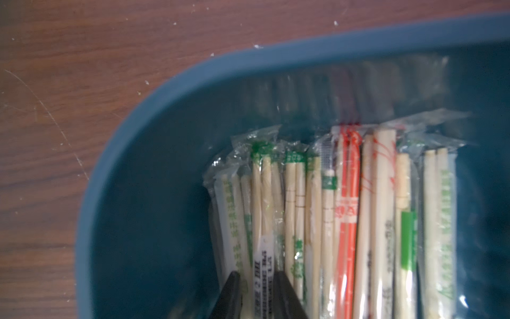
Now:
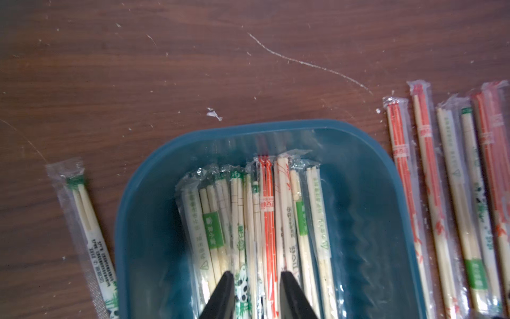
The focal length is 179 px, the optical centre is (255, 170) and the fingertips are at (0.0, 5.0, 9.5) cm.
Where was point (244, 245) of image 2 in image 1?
[302, 270]
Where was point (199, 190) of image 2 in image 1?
[240, 178]
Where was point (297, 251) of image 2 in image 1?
[393, 295]
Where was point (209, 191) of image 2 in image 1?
[252, 181]
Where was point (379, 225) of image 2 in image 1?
out of view
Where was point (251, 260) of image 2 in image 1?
[313, 296]
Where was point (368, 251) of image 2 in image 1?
out of view
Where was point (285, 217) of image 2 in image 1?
[380, 236]
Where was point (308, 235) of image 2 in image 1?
[417, 269]
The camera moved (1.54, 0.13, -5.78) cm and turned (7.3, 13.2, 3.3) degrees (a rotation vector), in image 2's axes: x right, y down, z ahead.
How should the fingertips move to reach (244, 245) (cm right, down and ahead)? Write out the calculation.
Same point in image 1: (302, 270)
Lens distortion: small
Corrected for the turn = (302, 270) rotated by (-7.3, -13.2, -3.3) degrees = (268, 296)
Disparity in y = 296 - 245 = 51 px
Pixels from centre = 296 - 170 = 126 px
Depth = (focal length · move down - pixels from centre · move ahead) / disparity = (179 · 0.13 - 126 · (-5.78)) / 51 = (23.27 - (-728.28)) / 51 = 751.55 / 51 = 14.7 cm
Right of the camera ≈ -0.9 cm
Down from the camera ≈ 5.6 cm
From the fingertips = (right, down, depth) - fingertips = (-0.9, 5.6, 14.7) - (0.0, 5.0, 9.5) = (-0.9, 0.6, 5.2) cm
Would closing now pinch that exact spot? no
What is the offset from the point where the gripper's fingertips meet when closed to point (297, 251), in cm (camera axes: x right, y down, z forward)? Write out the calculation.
Same point in image 1: (393, 295)
Lens distortion: small
Corrected for the turn = (393, 295) rotated by (-7.3, -13.2, -3.3) degrees = (352, 304)
Disparity in x = 352 - 297 = 55 px
Pixels from centre = 352 - 255 = 97 px
Depth = (focal length · move right - pixels from centre · move ahead) / disparity = (179 · 1.54 - 97 · (-5.78)) / 55 = (275.66 - (-560.66)) / 55 = 836.32 / 55 = 15.2 cm
Right of the camera ≈ 3.6 cm
Down from the camera ≈ 6.4 cm
From the fingertips = (right, down, depth) - fingertips = (3.6, 6.4, 15.2) - (0.0, 5.0, 9.5) = (3.6, 1.4, 5.7) cm
Would closing now pinch that exact spot? no
